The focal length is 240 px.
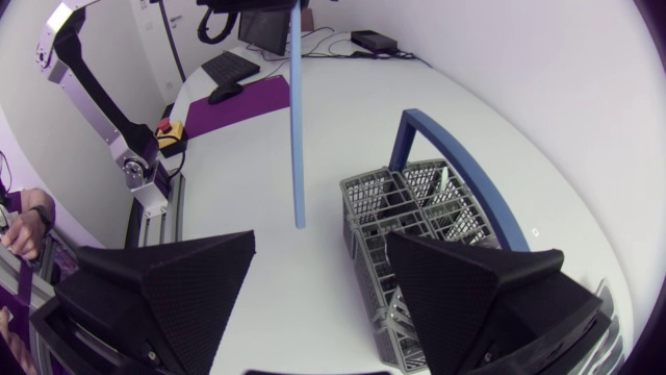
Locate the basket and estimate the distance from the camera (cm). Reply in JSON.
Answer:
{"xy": [416, 219], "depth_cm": 22.9}

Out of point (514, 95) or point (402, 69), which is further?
point (402, 69)

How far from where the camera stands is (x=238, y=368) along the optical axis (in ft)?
0.725

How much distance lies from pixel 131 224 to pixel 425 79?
74.73 inches

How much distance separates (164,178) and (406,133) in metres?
0.423

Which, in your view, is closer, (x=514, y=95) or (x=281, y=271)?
(x=281, y=271)

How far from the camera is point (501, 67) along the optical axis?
504 millimetres

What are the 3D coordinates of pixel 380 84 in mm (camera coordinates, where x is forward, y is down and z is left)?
(695, -286, -179)

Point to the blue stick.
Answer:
(297, 115)

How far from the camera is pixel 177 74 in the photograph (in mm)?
2181

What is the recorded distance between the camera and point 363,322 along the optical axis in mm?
263

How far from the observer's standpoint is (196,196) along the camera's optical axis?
1.417 ft

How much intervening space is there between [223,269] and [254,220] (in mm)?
328

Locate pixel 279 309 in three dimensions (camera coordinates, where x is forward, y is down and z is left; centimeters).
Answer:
(28.3, 18.4, 6.0)

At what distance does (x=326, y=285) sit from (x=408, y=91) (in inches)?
23.69

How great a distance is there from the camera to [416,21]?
2.514ft

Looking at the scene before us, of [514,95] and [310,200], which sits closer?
[310,200]

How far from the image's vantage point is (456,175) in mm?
263

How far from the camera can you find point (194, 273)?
0.056 m
